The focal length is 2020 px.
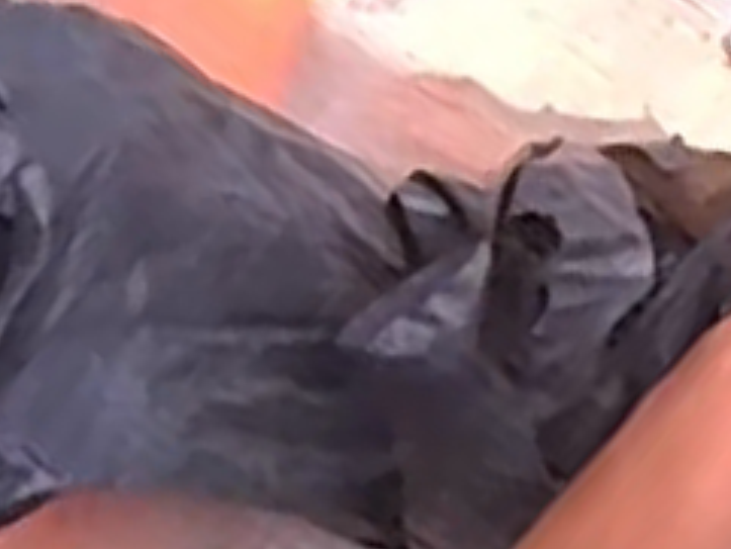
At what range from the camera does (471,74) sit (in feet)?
2.976

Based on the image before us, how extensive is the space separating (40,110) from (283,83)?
236mm

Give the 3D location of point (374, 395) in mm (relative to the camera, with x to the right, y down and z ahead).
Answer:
(3, 44, 739)

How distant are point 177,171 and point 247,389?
0.081 meters

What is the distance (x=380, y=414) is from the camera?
28.98 inches

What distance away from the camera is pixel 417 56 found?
0.912m

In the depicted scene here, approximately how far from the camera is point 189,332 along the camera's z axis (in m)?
0.714

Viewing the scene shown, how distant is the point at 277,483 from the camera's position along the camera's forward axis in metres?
0.724

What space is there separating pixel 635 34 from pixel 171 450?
33.9 centimetres

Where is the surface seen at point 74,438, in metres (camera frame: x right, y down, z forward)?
(-0.097, 0.054, 0.677)

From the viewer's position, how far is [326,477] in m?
0.728

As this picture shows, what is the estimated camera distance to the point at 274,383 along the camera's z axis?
724 millimetres

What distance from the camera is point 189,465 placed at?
700mm

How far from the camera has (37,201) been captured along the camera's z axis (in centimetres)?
66.9

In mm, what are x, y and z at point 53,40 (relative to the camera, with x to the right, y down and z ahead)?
(-108, -81, 698)
